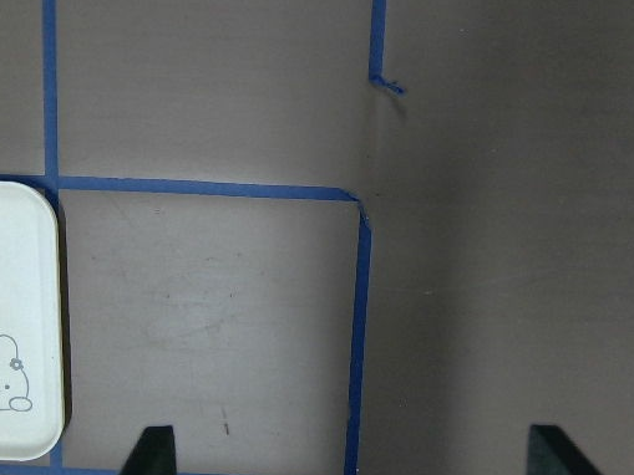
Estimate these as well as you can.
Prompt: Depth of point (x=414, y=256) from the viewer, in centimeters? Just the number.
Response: 44.8

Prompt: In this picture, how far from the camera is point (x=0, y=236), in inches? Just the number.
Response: 17.4

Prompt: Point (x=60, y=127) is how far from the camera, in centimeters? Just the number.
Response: 43.0

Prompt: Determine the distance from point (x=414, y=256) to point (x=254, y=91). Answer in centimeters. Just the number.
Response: 17.4

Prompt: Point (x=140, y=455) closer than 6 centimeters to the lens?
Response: no

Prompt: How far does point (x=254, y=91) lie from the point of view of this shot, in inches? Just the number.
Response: 16.8

